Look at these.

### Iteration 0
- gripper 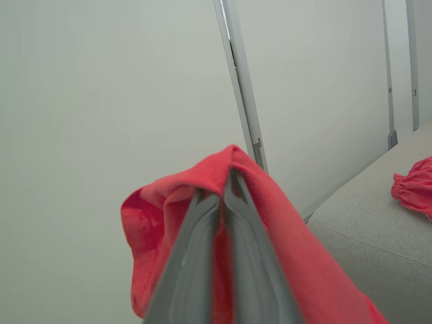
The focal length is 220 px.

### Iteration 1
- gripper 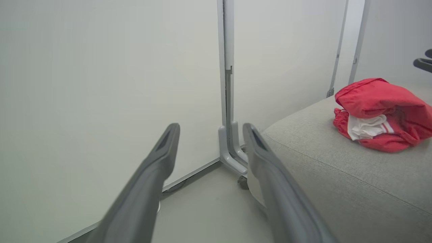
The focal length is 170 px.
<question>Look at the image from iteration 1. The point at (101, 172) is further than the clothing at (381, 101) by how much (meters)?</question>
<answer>I'd say 0.183 metres.</answer>
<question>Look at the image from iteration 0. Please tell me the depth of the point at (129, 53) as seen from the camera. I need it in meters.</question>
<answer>Estimated at 0.533 metres.</answer>
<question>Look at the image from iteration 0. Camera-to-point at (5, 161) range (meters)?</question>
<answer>Around 0.439 metres.</answer>
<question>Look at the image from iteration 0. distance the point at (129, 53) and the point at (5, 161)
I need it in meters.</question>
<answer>approx 0.347 metres</answer>
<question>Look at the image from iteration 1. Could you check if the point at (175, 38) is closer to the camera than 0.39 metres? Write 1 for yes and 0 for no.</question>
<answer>0</answer>
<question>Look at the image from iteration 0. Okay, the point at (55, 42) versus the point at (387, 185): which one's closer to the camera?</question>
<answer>It's the point at (55, 42).</answer>
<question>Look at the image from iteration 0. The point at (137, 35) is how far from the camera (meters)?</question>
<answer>0.535 metres from the camera.</answer>
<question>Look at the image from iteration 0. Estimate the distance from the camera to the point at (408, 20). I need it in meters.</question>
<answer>Somewhere near 1.092 metres.</answer>
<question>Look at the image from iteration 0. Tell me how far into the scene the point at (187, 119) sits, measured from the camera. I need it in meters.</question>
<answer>Close to 0.632 metres.</answer>
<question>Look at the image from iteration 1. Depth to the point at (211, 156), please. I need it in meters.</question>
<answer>The point at (211, 156) sits about 0.784 metres away.</answer>
